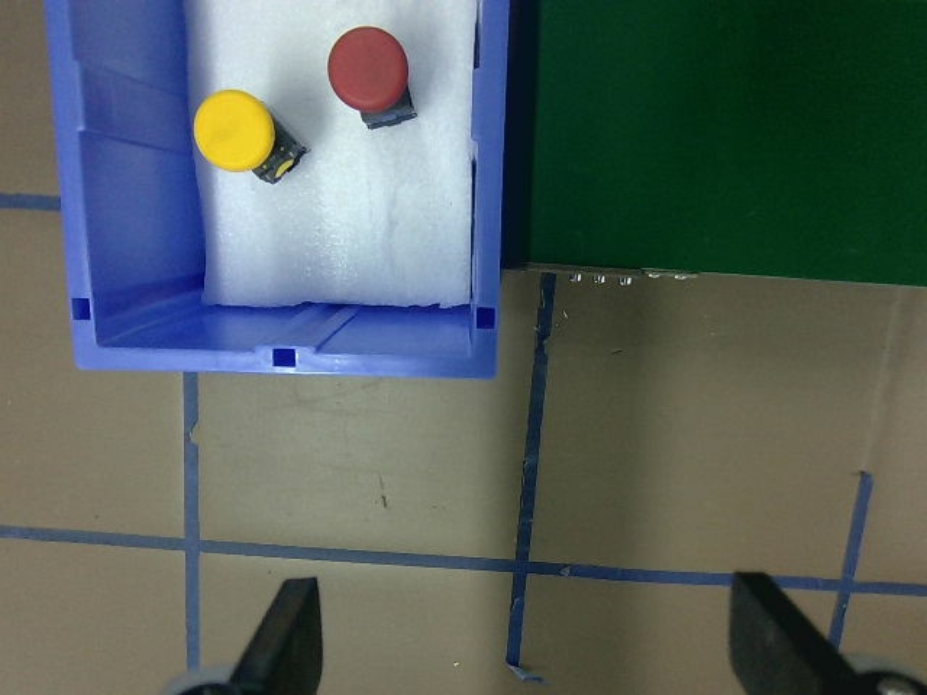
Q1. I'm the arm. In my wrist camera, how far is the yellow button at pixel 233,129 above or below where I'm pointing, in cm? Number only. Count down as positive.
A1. -14.5

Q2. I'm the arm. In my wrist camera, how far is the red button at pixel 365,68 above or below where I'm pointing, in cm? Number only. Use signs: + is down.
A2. -17.2

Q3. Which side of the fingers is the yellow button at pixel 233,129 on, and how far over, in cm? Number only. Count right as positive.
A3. -12.7

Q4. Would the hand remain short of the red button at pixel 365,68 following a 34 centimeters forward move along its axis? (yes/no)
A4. no

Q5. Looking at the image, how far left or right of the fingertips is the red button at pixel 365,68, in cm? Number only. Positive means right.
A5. -6.2

